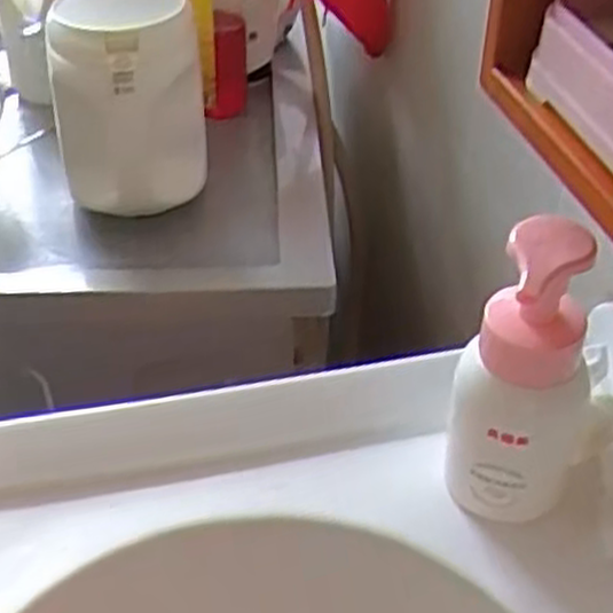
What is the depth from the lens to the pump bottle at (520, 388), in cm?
43.8
